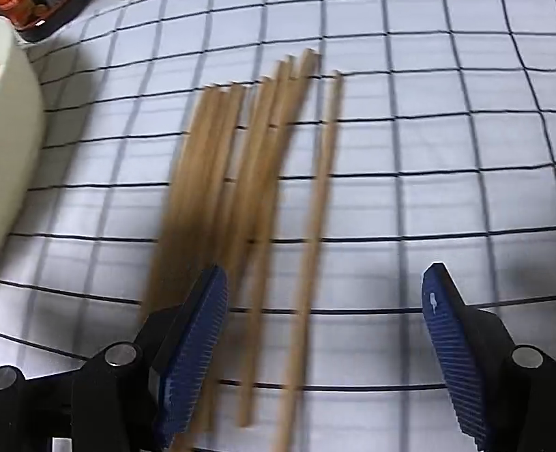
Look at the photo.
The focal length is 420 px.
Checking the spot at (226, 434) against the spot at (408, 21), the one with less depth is the spot at (226, 434).
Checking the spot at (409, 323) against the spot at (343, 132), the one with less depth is the spot at (409, 323).
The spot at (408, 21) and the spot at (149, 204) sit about 22.4 centimeters from each other.
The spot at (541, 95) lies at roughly 22.2 centimeters from the camera.
